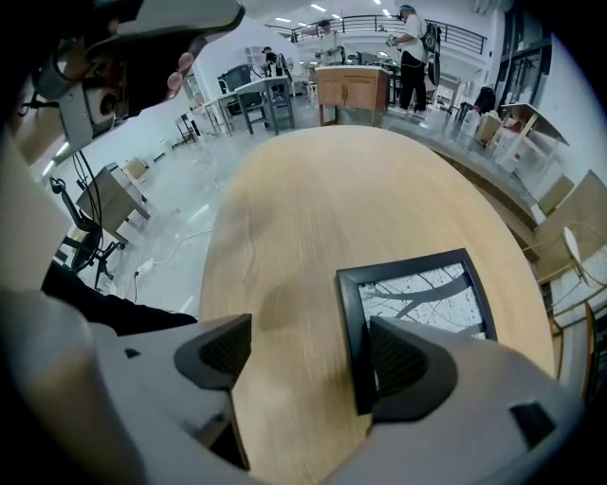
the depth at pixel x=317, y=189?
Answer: It's roughly 0.199 m from the lens.
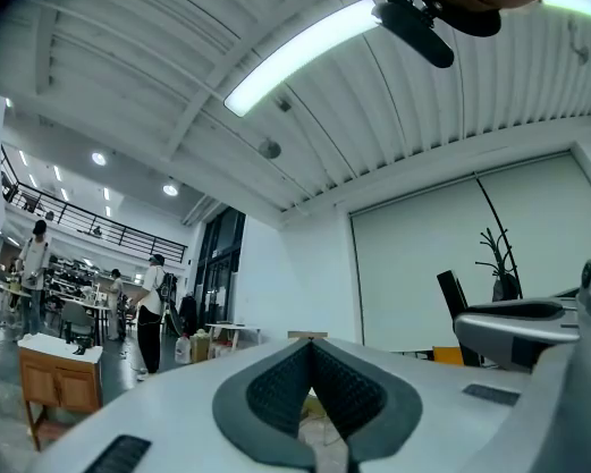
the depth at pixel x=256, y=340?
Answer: It's roughly 2.372 m from the lens.
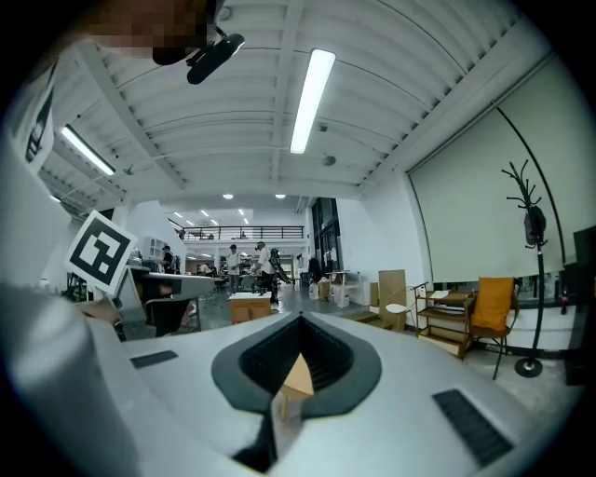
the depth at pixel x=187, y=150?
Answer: It's roughly 1.568 m from the lens.
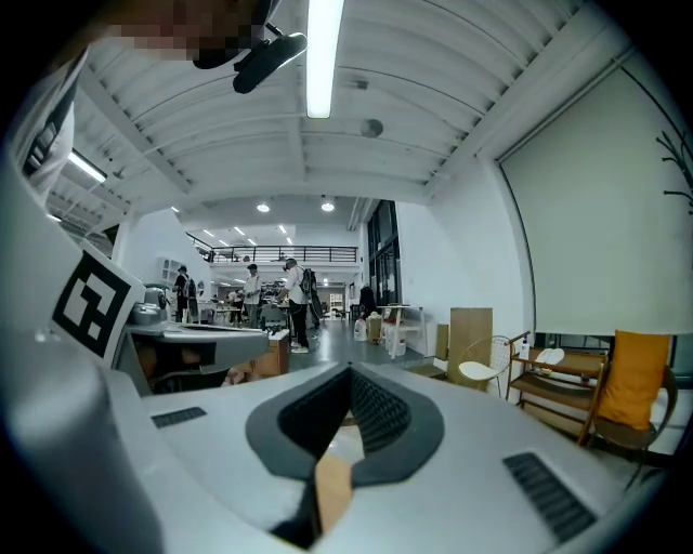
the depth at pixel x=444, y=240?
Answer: It's roughly 2.090 m from the lens.
